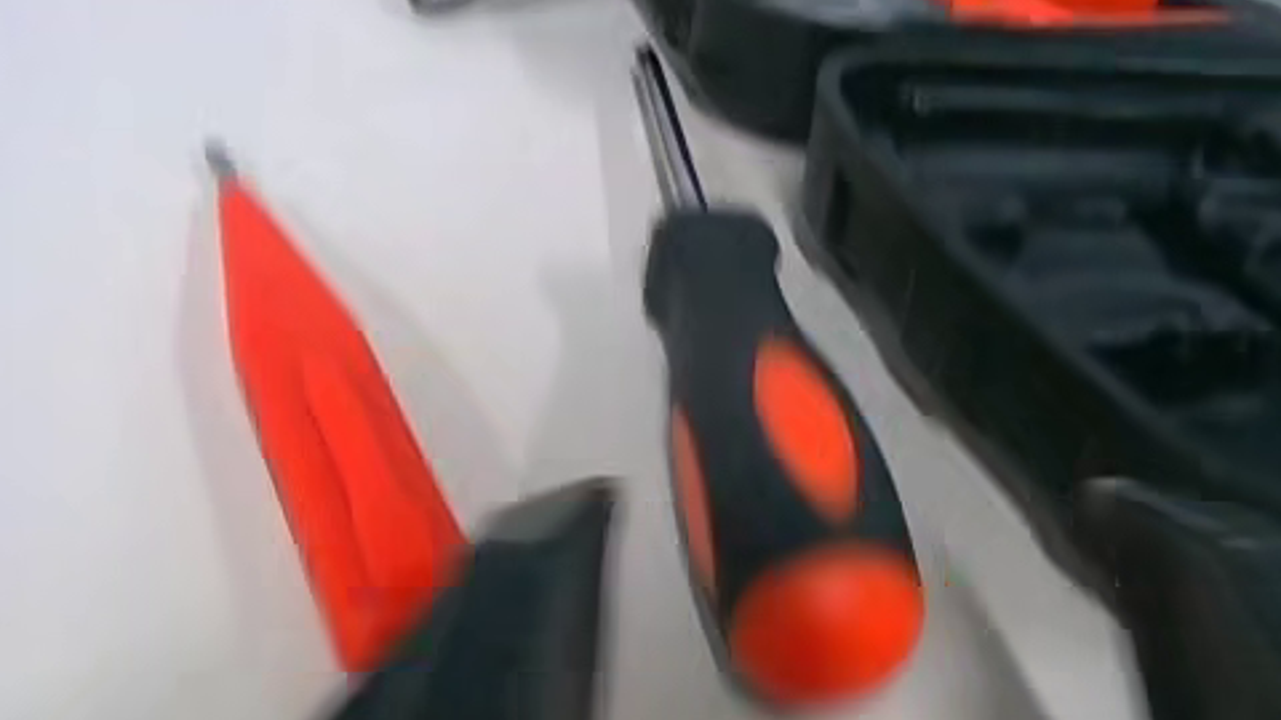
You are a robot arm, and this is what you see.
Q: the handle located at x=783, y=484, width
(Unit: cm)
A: about 2.6 cm
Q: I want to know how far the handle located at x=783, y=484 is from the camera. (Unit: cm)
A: about 12.4 cm
